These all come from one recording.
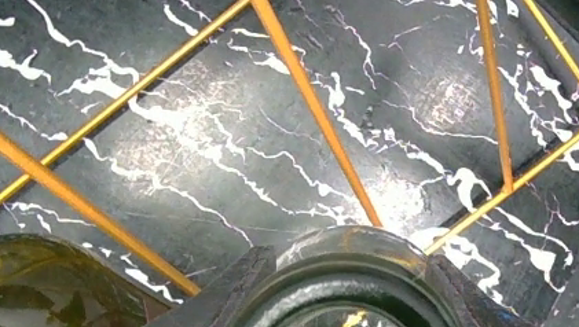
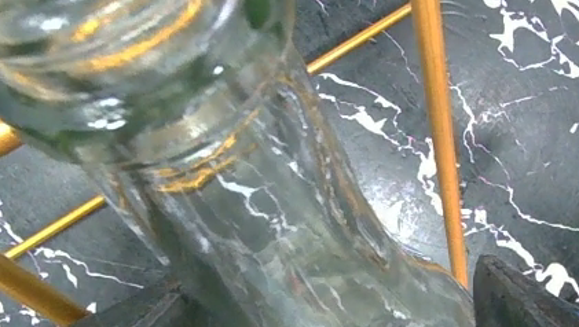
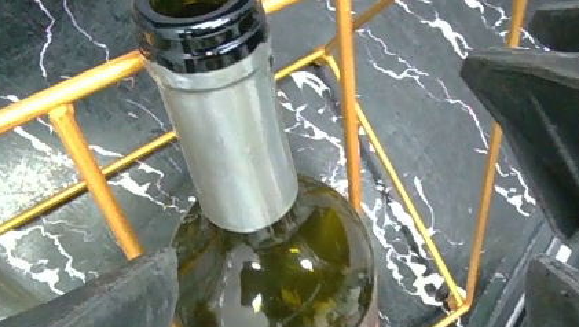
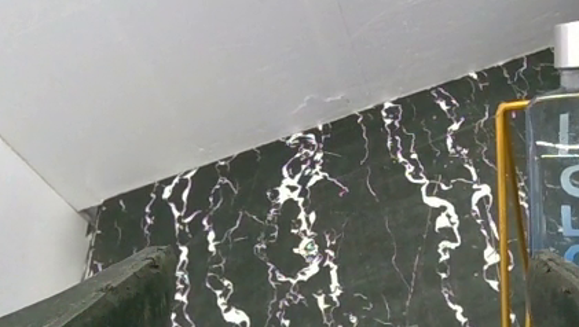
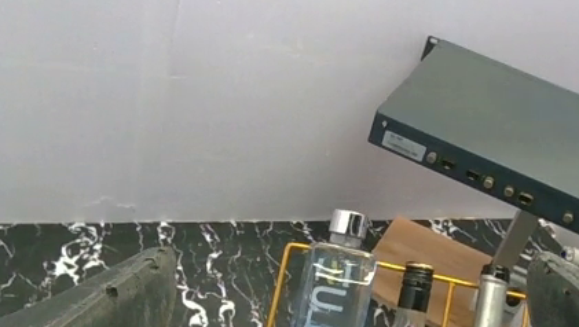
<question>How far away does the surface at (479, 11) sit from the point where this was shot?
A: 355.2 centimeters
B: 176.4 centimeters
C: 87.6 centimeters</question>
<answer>C</answer>
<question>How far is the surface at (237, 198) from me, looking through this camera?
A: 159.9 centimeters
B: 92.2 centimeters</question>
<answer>B</answer>
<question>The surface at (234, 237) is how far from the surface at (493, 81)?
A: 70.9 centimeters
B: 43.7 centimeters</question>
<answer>B</answer>
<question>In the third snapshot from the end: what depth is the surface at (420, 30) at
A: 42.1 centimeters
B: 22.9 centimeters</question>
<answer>A</answer>
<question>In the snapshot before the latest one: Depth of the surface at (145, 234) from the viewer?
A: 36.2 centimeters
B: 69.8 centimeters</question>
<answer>B</answer>
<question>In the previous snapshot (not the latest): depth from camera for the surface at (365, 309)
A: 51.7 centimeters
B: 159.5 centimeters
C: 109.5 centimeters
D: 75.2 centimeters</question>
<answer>A</answer>
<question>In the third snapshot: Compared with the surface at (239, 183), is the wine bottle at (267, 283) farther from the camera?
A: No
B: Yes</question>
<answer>B</answer>
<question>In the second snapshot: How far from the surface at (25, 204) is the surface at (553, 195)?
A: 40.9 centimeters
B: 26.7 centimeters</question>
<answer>B</answer>
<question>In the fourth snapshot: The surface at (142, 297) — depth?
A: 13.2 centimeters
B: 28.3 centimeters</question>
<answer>A</answer>
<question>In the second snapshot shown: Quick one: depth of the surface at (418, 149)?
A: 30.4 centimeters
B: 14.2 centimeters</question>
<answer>A</answer>
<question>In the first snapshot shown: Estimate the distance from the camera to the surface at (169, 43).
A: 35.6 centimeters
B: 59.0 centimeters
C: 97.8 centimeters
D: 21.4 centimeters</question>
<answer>A</answer>
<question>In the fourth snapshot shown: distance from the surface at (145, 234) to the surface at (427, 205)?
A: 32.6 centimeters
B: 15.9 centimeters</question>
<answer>A</answer>
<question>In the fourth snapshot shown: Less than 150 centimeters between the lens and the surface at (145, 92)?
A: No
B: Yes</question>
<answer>B</answer>
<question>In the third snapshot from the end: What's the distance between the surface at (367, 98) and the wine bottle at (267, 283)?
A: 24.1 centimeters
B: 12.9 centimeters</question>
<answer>A</answer>
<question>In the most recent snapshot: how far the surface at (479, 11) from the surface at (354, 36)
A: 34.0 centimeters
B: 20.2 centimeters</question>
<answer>B</answer>
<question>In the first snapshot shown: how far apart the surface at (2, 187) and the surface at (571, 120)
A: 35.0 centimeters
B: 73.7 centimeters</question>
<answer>A</answer>
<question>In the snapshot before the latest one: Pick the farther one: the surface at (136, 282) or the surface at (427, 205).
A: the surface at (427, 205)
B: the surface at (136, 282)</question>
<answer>A</answer>
